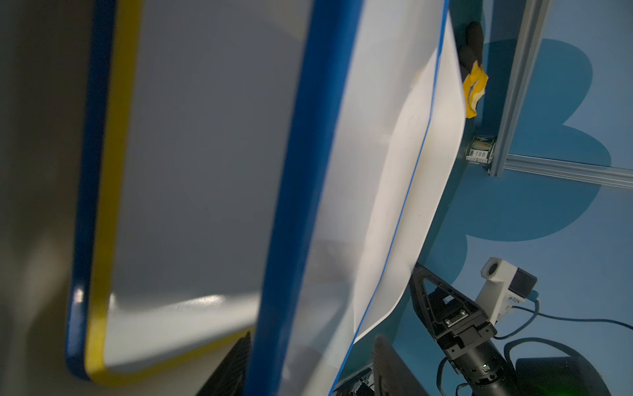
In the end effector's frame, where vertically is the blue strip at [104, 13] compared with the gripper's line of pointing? 11 centimetres up
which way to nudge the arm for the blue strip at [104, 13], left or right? left
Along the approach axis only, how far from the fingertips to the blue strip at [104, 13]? ~4 centimetres
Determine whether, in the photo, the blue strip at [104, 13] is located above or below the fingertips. above
